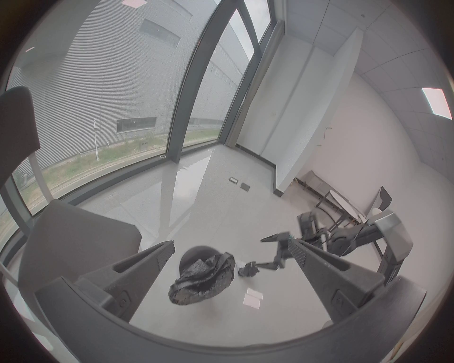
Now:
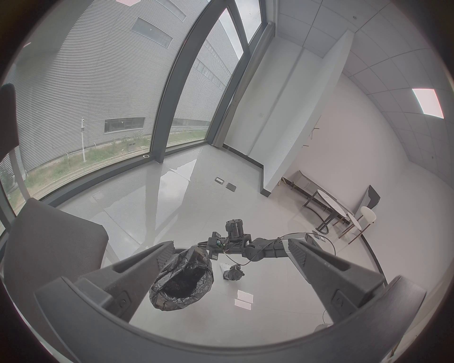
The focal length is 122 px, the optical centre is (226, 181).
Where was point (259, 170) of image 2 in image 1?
[271, 169]
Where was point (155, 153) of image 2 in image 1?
[171, 153]
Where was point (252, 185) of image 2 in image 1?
[265, 185]
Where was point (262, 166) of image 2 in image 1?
[274, 165]
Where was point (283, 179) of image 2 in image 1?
[295, 179]
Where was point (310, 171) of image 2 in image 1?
[322, 172]
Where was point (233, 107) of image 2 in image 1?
[245, 107]
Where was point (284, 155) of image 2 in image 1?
[297, 156]
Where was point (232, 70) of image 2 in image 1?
[244, 70]
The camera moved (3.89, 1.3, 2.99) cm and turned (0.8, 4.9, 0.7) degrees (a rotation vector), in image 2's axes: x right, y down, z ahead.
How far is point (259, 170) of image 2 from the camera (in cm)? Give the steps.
Same point in image 1: (271, 169)
Lens distortion: small
Corrected for the turn = (271, 169) rotated by (-0.8, -4.9, -0.7) degrees = (259, 171)
Shift in y = 171 - 170 = 1 px, too small to triangulate
Depth by eye ≈ 260.4 cm
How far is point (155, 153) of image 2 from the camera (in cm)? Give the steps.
Same point in image 1: (171, 153)
Lens distortion: too large to triangulate
Depth by eye ≈ 125.0 cm
